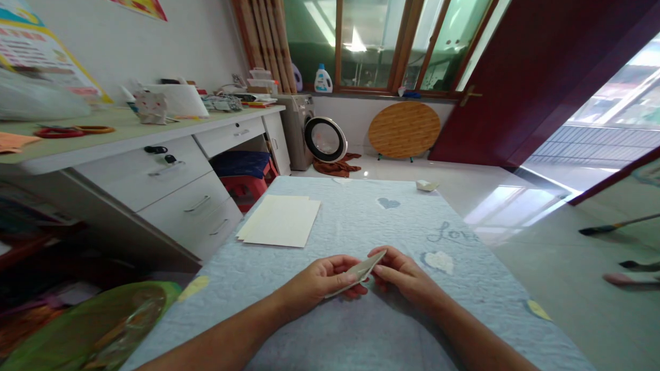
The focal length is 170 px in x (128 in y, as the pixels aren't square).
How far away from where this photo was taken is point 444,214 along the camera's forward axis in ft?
1.502

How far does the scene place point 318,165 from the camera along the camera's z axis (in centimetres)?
187.1

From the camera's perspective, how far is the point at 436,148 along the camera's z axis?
2.190 meters

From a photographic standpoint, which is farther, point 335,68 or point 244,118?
point 335,68

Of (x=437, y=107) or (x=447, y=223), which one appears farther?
(x=437, y=107)

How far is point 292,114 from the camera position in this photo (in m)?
1.343

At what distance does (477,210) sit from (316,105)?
464.8 centimetres

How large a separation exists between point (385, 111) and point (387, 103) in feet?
0.543

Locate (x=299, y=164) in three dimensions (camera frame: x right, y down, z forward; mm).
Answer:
(-301, -281, 1735)

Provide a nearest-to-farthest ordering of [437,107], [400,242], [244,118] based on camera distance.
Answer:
[400,242] → [244,118] → [437,107]

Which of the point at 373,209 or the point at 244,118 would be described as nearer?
the point at 373,209

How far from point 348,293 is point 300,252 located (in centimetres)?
14.1

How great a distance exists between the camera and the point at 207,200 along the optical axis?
0.707 meters

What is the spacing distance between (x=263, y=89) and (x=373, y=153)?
1485mm

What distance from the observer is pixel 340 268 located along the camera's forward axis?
0.936 feet

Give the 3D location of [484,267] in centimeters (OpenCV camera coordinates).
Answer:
(32.6, 22.9, 31.6)

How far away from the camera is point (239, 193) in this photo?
4.804 ft

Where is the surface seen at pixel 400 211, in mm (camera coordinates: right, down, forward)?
(212, 104, 474)

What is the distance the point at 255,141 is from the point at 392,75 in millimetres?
1679

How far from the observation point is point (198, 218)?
0.682 m

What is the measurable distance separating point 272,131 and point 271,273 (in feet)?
3.614

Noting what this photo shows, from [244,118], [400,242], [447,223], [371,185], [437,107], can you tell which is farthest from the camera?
[437,107]

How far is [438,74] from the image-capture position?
66.47 inches
